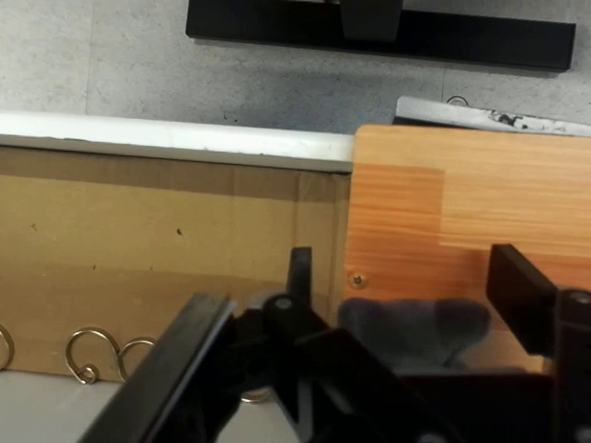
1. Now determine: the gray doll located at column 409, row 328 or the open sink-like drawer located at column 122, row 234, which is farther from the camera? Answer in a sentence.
In terms of distance to the camera, between the gray doll located at column 409, row 328 and the open sink-like drawer located at column 122, row 234 the larger belongs to the open sink-like drawer.
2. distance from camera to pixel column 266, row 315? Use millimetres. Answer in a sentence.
Pixel column 266, row 315 has a depth from the camera of 117 mm.
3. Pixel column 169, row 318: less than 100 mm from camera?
nope
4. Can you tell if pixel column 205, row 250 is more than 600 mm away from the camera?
nope
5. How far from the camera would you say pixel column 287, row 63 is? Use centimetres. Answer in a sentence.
Pixel column 287, row 63 lies at roughly 78.8 cm from the camera.
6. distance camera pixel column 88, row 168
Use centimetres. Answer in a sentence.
Relative to the camera, pixel column 88, row 168 sits at a depth of 30.6 cm.
